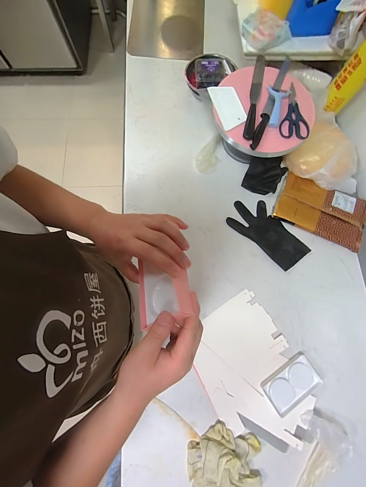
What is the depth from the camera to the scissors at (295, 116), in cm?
62.1
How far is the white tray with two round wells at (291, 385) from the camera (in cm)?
56.8
